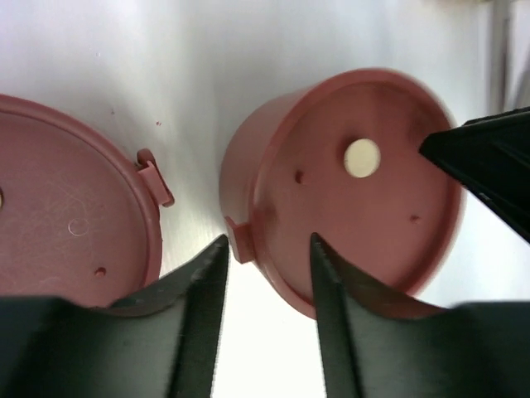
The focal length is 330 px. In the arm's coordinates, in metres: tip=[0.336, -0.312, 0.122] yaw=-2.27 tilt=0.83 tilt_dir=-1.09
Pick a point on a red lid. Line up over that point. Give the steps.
Red lid: pixel (81, 238)
Spot straight below the gripper: (257, 236)
Gap right in the image ≈ -0.081 m
Gap up in the image ≈ -0.002 m
Image right, in the arm's axes = (cos(yaw), sin(yaw)) = (cos(-2.27), sin(-2.27)) = (-0.644, -0.765)
Image up, in the arm's axes = (-sin(yaw), cos(yaw)) = (0.765, -0.644)
Move = gap right * image right + gap up * image up = -0.081 * (-0.644, -0.765) + (-0.002) * (0.765, -0.644) = (0.051, 0.063) m
Target = tip + move = (0.336, -0.312) + (0.051, 0.063) = (0.387, -0.249) m
Distance to move = sqrt(0.051^2 + 0.063^2) = 0.081 m
Lined up before the move (within 0.02 m)? 0.081 >= 0.02, so no
